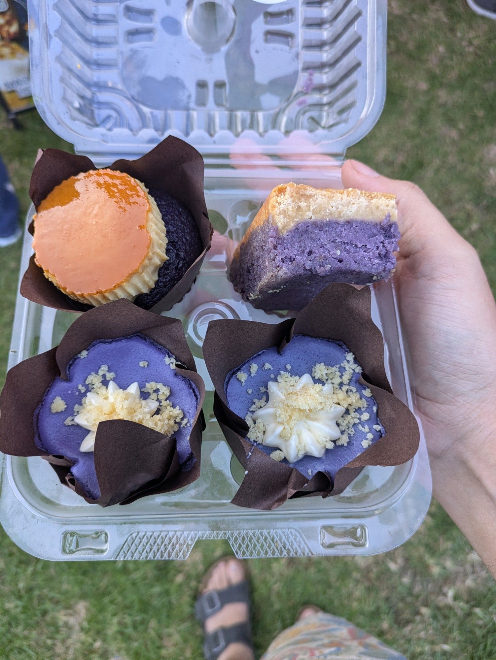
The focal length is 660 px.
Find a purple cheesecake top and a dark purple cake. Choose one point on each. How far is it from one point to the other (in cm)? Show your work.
Purple cheesecake top: at (123, 373), depth ≈ 27.6 cm
Dark purple cake: at (314, 244), depth ≈ 26.8 cm
Gap across the image ≈ 9.5 cm
Depth gap = 27.6 - 26.8 = 0.8 cm
Straight-line distance = √(gap across the image² + depth gap²) = √(9.5² + 0.8²) = 9.5 cm
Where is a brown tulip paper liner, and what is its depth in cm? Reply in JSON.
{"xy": [318, 323], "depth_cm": 27.9}
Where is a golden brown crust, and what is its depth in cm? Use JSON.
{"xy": [321, 206], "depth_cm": 26.5}
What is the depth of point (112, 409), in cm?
25.9
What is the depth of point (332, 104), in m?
0.336
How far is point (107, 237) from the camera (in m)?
0.264
